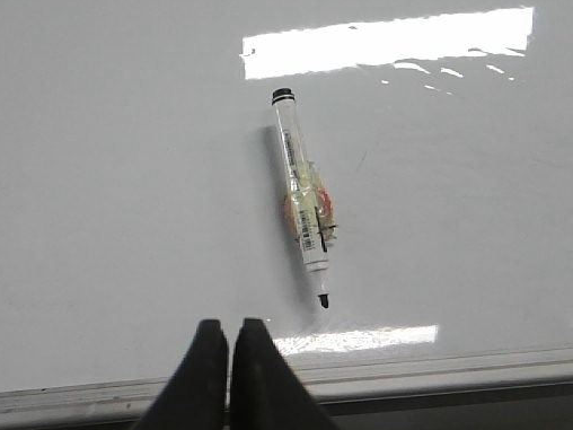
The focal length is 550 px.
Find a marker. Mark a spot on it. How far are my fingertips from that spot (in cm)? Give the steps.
Where the fingertips would meet: at (228, 359), depth ≈ 11.6 cm
Marker: at (311, 209), depth ≈ 33.0 cm
Ahead = object depth − fingertip depth = 33.0 − 11.6 = 21.4 cm
Right of the fingertips ≈ 4.9 cm
Down from the fingertips ≈ -2.8 cm
Straight-line distance = √(ahead² + right² + down²) = √(21.4² + 4.9² + (-2.8)²) = 22.1 cm
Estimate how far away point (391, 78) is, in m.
0.39
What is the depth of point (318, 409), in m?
0.08
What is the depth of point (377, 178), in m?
0.36
